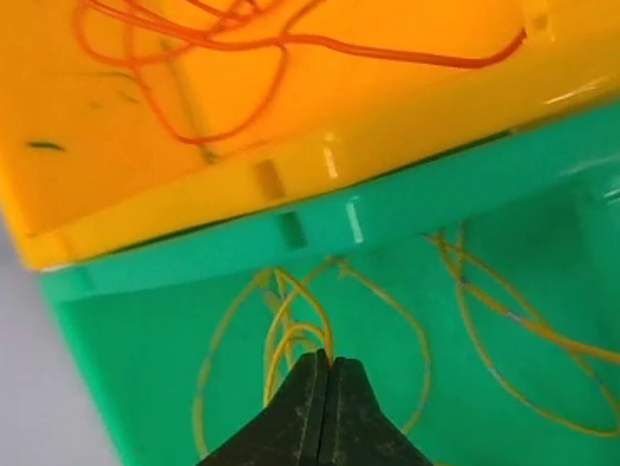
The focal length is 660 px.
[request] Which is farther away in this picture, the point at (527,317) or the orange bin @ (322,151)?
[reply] point at (527,317)
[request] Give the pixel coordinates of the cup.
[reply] not visible
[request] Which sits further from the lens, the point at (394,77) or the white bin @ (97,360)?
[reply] can't see any white bin
